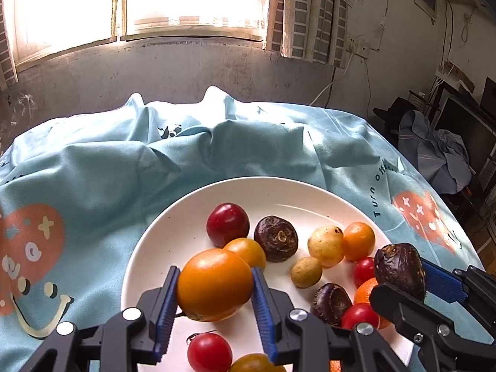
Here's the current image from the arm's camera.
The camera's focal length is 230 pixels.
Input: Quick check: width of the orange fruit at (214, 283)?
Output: About 3.6cm.
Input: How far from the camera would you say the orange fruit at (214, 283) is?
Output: About 9.7cm.
